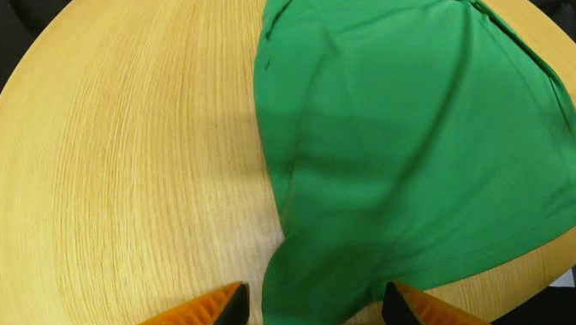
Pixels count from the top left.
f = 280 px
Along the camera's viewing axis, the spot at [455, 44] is 21.4 centimeters out.
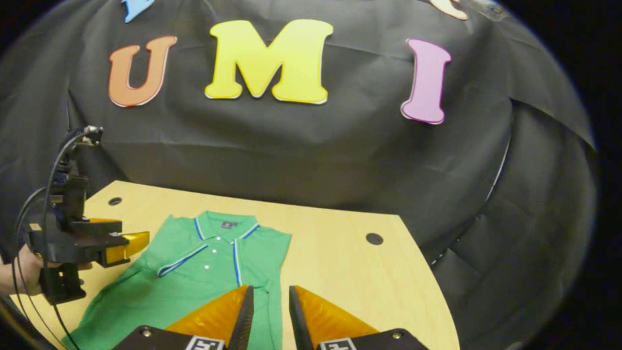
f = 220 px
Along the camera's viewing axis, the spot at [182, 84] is 53.5 centimeters out.
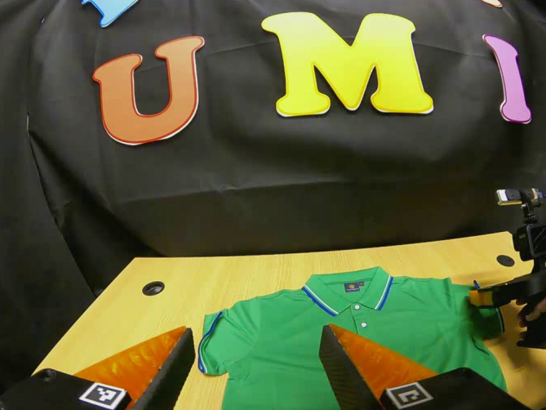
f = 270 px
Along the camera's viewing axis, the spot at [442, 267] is 44.7 centimeters out.
